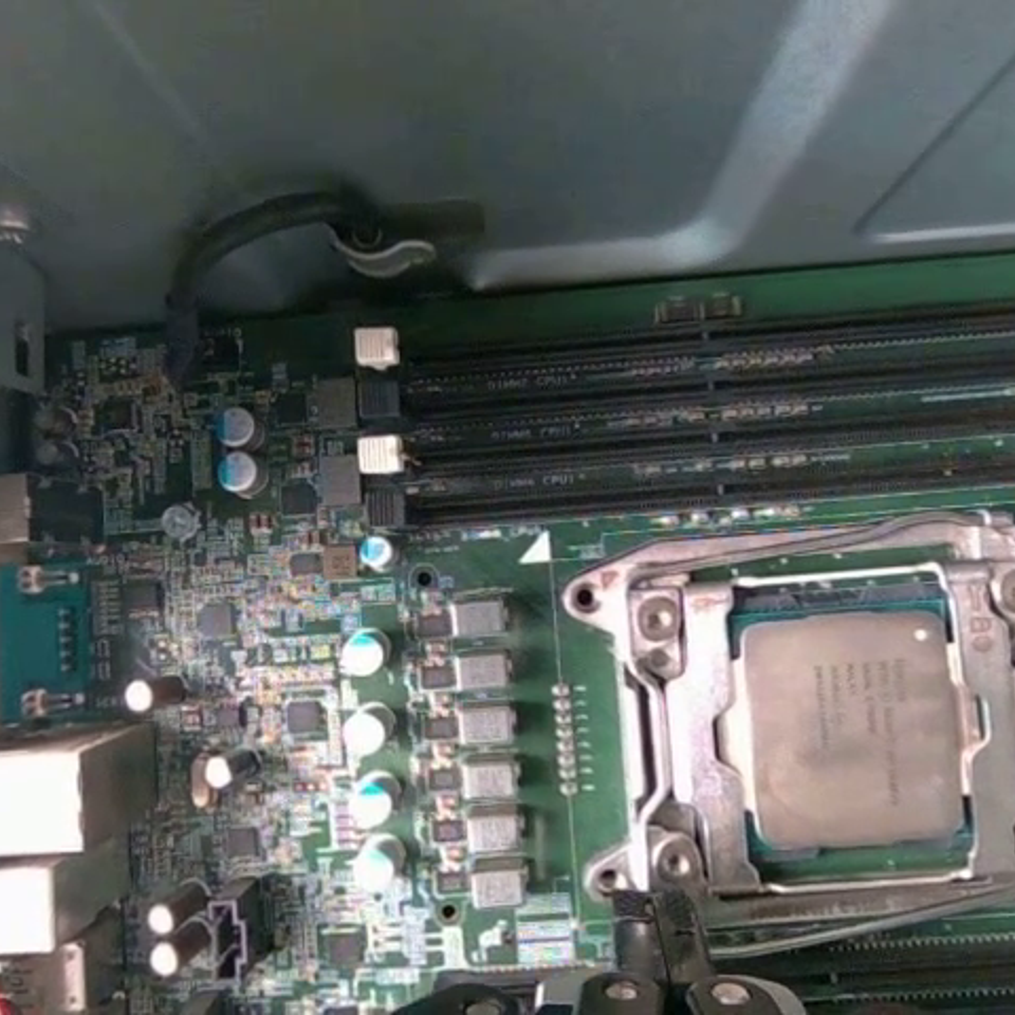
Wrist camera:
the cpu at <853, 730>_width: 1.7 in
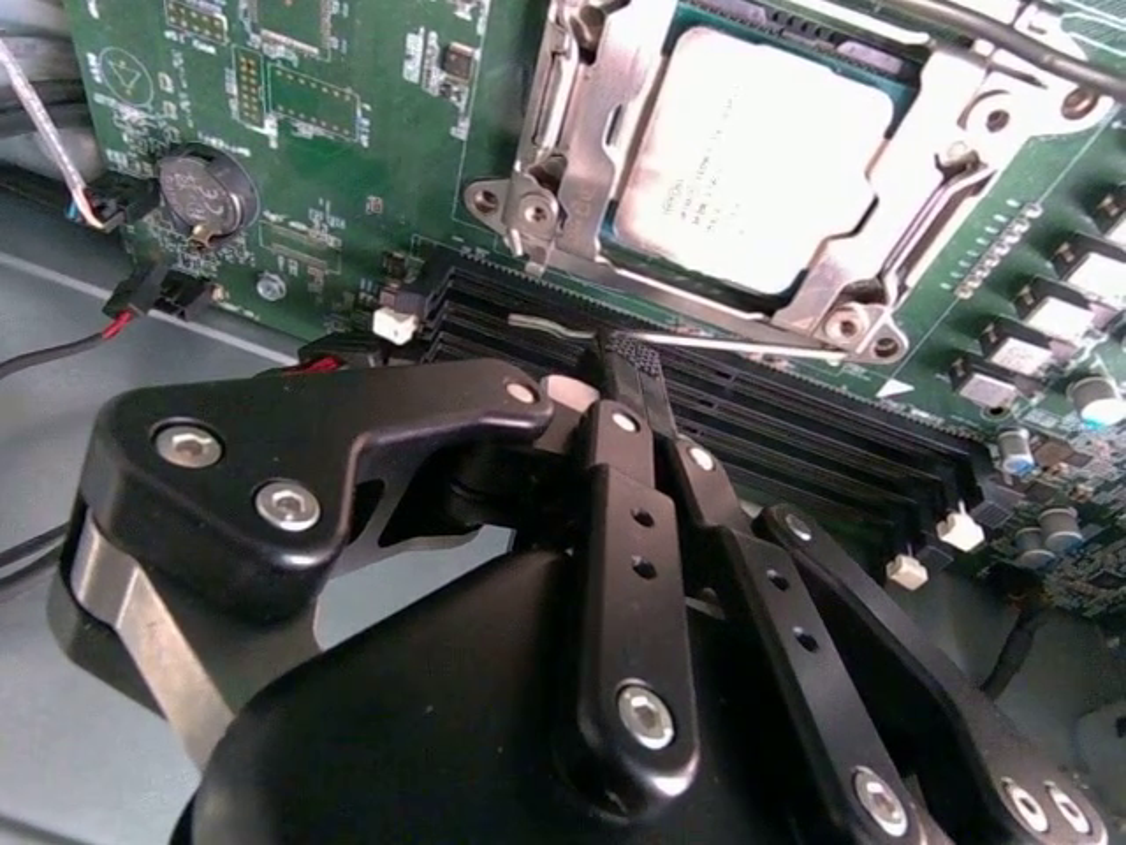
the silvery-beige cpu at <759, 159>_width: 1.7 in
